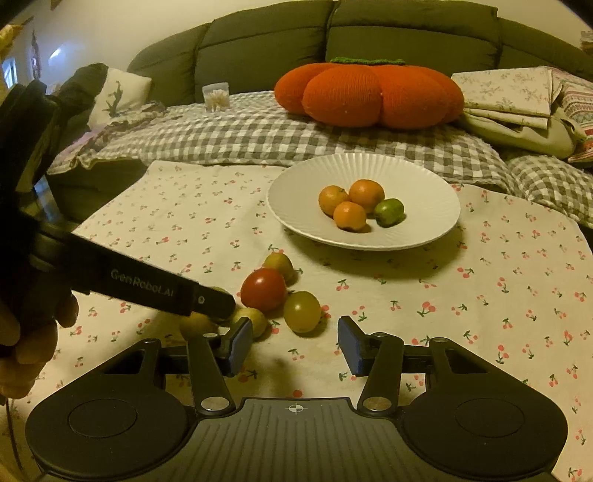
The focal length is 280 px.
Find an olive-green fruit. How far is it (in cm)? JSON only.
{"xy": [302, 310], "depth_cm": 20.1}
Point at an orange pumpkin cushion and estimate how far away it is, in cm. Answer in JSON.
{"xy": [371, 93], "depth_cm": 35.1}
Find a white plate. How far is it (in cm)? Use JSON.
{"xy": [426, 185], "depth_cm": 30.7}
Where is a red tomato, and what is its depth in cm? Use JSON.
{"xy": [264, 289], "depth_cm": 21.3}
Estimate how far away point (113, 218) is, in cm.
38.5
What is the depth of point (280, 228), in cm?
31.1
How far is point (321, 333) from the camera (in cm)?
20.5
